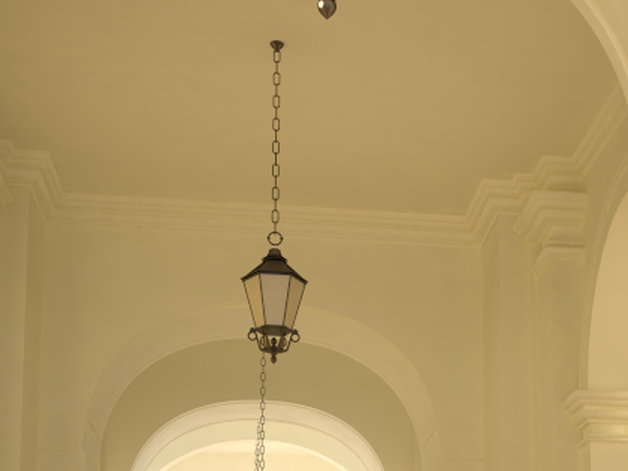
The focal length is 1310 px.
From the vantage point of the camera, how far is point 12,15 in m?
10.7

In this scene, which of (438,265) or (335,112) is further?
(438,265)

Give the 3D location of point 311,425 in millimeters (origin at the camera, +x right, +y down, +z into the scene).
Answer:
(-65, 2716, 19184)

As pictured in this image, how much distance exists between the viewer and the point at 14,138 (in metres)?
12.8

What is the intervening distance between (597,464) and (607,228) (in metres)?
2.06

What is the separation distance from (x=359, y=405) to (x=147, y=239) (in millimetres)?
5216

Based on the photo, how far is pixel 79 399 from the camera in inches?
530

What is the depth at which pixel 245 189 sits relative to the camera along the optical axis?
13.7m

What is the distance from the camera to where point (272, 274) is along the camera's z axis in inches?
396

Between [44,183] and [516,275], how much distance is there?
181 inches

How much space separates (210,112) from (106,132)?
1067mm

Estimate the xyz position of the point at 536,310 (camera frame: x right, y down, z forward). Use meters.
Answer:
(2.14, 0.69, 12.79)

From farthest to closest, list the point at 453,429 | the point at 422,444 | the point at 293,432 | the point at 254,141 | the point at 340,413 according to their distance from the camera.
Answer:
the point at 293,432 → the point at 340,413 → the point at 422,444 → the point at 453,429 → the point at 254,141

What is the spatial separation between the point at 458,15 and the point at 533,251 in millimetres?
3336

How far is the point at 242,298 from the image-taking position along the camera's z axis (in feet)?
45.6

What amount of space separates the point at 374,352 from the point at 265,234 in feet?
5.70

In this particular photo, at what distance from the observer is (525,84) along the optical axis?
1134 cm

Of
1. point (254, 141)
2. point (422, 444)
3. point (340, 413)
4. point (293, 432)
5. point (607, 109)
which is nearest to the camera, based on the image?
point (607, 109)

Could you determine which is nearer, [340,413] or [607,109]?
[607,109]

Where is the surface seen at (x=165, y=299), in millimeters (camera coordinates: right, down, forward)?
(-1508, 669, 13855)

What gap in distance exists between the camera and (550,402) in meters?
12.0

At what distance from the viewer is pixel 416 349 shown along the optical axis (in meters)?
13.8
